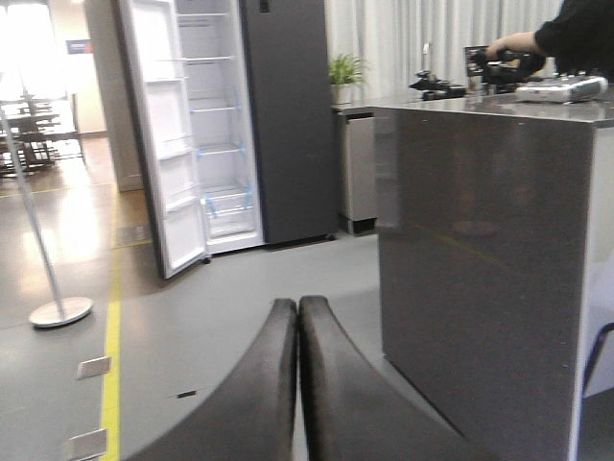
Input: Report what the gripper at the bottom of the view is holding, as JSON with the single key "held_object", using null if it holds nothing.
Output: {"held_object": null}
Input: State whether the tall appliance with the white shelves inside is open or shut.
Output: It is open.
Input: In this image, is the fridge at [225, 126] over 200 centimeters away from the camera? (yes/no)
Output: Yes
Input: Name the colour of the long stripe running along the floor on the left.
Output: The stripe is yellow.
Input: is the camera less than 170 centimeters away from the spot at pixel [269, 32]
(yes/no)
Output: No
